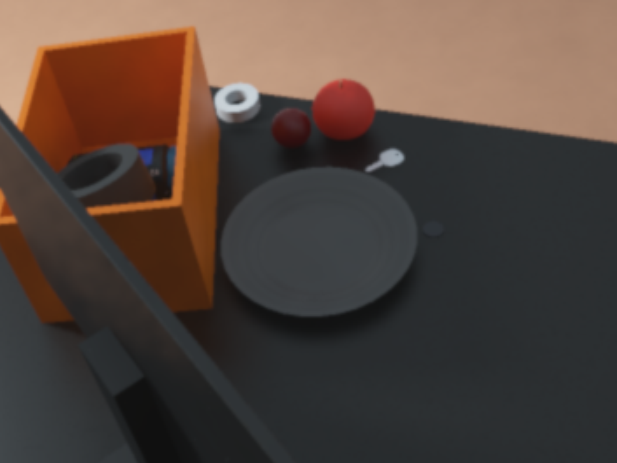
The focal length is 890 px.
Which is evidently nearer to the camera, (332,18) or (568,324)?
(568,324)

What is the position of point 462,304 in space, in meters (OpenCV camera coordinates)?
(0.161, 0.077, 0.966)

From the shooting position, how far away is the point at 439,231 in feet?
3.389

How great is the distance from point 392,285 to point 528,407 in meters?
0.182

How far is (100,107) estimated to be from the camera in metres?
1.142

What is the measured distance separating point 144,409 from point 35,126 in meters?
0.501

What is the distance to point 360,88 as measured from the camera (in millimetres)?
1115

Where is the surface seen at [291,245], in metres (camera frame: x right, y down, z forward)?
(-0.021, 0.016, 1.039)

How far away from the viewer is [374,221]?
3.432ft

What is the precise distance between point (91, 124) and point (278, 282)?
36.1 centimetres

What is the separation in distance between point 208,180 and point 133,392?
479 millimetres

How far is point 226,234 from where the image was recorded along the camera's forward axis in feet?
3.398

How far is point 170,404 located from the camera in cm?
58.3

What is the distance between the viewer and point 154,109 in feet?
3.770

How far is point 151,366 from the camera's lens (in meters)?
0.562
